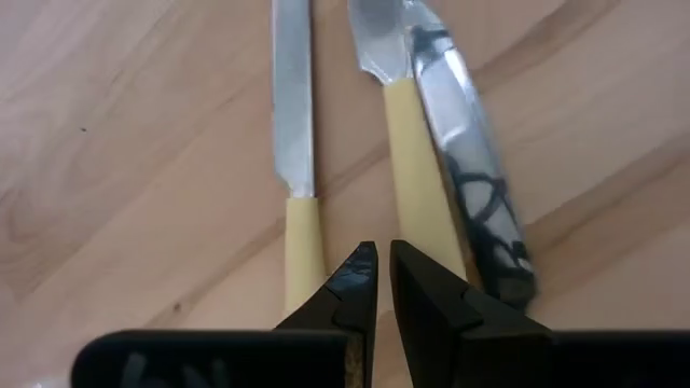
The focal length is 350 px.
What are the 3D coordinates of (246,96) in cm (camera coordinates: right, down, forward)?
(-3.8, -3.8, 12.9)

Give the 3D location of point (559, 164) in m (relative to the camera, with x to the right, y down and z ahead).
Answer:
(0.063, -0.010, 0.103)

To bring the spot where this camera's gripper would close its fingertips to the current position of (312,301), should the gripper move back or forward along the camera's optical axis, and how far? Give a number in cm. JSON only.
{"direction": "back", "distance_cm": 4.3}

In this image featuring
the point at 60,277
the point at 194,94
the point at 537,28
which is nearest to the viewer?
the point at 537,28

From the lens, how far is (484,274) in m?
0.105

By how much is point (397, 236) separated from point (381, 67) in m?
0.055

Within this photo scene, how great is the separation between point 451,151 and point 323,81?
49 millimetres

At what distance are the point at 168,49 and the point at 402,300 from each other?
0.129 m

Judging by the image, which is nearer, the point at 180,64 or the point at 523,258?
the point at 523,258

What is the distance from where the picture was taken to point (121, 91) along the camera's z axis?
0.474ft

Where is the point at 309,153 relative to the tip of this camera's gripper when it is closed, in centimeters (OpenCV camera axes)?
(-2.3, -3.4, 1.1)

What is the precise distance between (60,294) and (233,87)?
5.13 inches

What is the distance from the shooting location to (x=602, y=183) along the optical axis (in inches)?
3.95

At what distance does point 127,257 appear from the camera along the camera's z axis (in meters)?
0.150

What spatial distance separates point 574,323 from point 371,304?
0.245ft

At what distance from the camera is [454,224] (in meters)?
0.107

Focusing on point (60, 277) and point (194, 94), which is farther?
point (60, 277)

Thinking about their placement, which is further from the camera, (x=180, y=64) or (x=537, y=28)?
(x=180, y=64)

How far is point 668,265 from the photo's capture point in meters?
0.097

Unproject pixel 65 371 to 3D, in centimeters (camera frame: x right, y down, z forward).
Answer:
(-13.5, 8.3, 16.5)

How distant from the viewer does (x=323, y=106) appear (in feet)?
0.393

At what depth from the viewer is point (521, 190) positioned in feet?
0.349

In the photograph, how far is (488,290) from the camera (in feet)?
0.347

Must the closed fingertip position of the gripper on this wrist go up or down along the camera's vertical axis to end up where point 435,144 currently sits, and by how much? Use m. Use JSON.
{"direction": "up", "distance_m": 0.036}

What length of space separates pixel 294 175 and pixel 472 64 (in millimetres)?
68

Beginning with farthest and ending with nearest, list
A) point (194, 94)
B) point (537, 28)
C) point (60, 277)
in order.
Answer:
point (60, 277) > point (194, 94) > point (537, 28)

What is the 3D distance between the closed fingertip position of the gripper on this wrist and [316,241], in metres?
0.025
